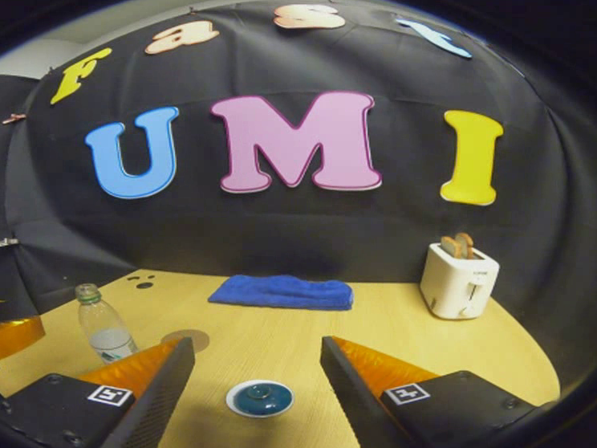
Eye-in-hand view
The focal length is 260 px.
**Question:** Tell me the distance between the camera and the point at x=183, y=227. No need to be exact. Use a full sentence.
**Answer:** The distance between the camera and the point at x=183, y=227 comes out to 65cm.

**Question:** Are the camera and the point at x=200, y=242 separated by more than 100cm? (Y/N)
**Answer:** N

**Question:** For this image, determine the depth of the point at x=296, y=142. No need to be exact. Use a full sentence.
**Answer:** Relative to the camera, the point at x=296, y=142 sits at a depth of 57cm.

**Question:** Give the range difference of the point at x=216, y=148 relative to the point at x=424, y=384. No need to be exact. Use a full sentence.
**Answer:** The depth of the point at x=216, y=148 minus the depth of the point at x=424, y=384 comes out to 51cm.

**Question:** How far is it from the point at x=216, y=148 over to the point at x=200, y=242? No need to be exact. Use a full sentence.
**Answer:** As the crow flies, the point at x=216, y=148 to the point at x=200, y=242 is 29cm.

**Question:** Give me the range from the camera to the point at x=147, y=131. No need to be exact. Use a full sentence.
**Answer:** Relative to the camera, the point at x=147, y=131 sits at a depth of 57cm.

